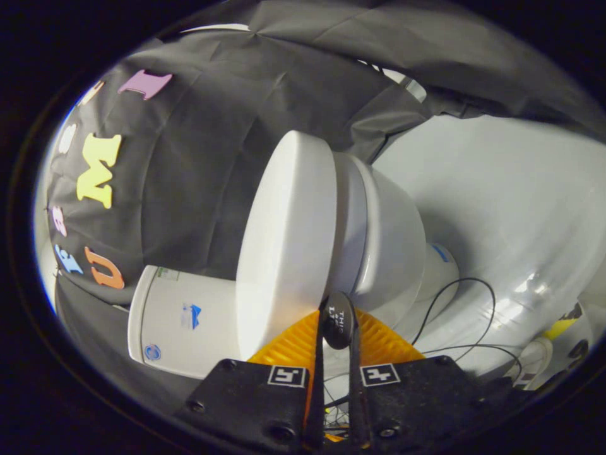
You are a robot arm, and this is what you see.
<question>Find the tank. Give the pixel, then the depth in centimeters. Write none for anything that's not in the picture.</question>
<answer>[181, 322], 38.2 cm</answer>
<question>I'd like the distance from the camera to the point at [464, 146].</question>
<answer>39.2 cm</answer>
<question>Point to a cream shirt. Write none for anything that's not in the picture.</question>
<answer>none</answer>
